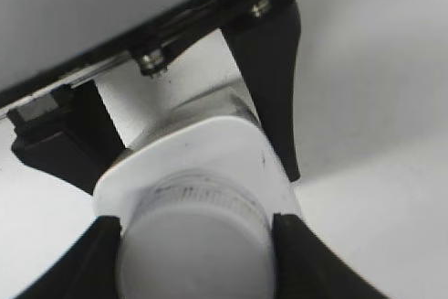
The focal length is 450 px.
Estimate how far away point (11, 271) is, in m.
0.253
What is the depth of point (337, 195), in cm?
22.5
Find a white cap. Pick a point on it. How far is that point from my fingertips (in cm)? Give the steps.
Where the fingertips would meet: at (197, 249), depth ~ 12.1 cm
White cap: at (196, 262), depth ~ 9.9 cm
Ahead = object depth - fingertip depth = 9.9 - 12.1 = -2.2 cm
Right of the fingertips ~ 0.0 cm
Down from the fingertips ~ -0.2 cm
Total distance = sqrt(ahead**2 + right**2 + down**2) = sqrt((-2.2)**2 + 0.0**2 + (-0.2)**2) = 2.2 cm
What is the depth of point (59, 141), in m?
0.144
